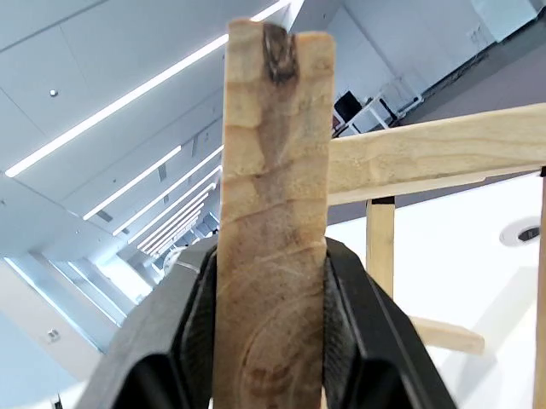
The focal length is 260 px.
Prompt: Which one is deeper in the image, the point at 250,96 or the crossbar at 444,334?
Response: The crossbar at 444,334.

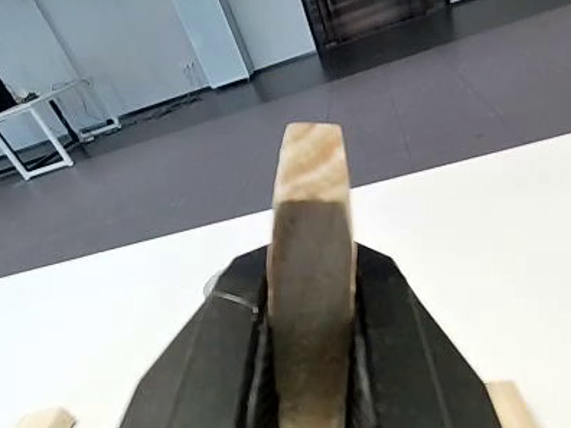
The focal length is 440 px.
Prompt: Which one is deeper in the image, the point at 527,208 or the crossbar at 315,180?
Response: The point at 527,208.

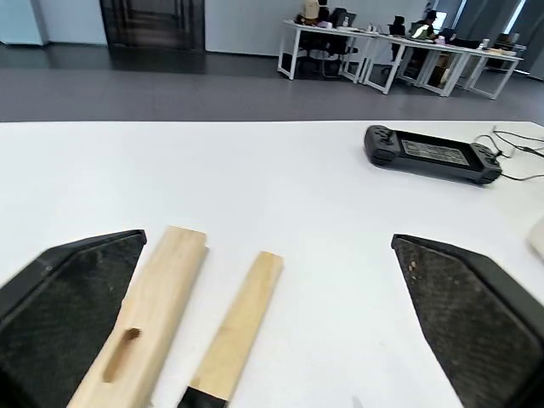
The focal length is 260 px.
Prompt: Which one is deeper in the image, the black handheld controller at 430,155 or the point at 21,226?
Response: The black handheld controller at 430,155.

